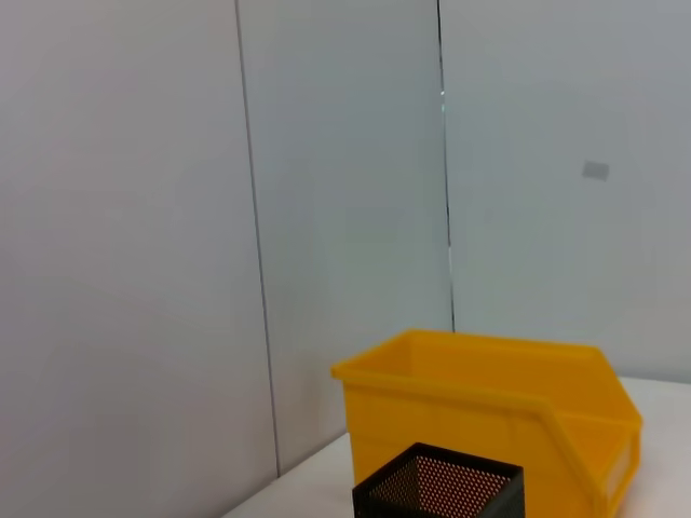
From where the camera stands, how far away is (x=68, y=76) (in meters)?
0.453

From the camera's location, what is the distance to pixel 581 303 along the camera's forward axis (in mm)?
878

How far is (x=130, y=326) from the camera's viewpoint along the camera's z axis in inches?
19.65

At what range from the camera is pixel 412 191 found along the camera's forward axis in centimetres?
85.1

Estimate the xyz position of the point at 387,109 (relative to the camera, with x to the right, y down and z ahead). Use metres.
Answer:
(0.059, -0.184, 0.792)

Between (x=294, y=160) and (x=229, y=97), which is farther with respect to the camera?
(x=294, y=160)

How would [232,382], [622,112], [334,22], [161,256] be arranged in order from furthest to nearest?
[622,112], [334,22], [232,382], [161,256]

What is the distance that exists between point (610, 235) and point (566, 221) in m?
0.056

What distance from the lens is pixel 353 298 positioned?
74.2cm

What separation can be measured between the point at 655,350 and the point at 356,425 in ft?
1.594

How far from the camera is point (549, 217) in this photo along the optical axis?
0.876 metres

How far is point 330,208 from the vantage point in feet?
2.307

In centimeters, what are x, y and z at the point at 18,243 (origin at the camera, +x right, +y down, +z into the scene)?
(-20.6, -1.2, 42.9)

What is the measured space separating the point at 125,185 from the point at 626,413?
443 millimetres

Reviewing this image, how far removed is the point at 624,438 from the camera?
0.524m

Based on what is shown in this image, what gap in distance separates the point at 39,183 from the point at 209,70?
0.185m

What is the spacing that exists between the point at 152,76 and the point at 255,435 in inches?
12.98

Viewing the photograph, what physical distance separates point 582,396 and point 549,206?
364 mm

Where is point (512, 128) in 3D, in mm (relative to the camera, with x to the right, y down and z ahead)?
(231, -177, 878)

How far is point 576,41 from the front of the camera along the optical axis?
2.697ft

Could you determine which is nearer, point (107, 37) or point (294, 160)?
point (107, 37)

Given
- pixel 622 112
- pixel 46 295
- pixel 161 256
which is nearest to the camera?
pixel 46 295

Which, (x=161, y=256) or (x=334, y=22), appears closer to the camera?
(x=161, y=256)
